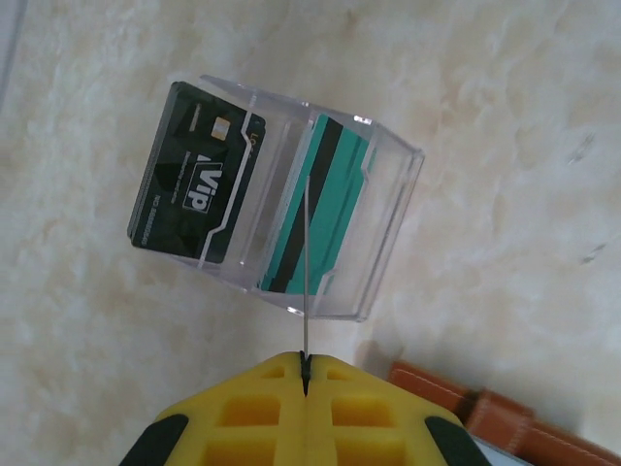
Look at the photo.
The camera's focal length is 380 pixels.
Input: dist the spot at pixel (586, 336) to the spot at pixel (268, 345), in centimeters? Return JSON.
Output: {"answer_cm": 17.6}
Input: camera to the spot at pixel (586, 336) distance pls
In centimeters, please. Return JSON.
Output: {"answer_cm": 18.4}
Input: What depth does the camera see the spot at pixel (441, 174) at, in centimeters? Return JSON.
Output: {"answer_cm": 21.5}
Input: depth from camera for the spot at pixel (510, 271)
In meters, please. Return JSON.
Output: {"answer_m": 0.198}
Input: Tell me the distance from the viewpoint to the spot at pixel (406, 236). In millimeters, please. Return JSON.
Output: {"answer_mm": 220}
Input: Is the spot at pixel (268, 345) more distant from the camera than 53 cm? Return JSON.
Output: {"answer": false}
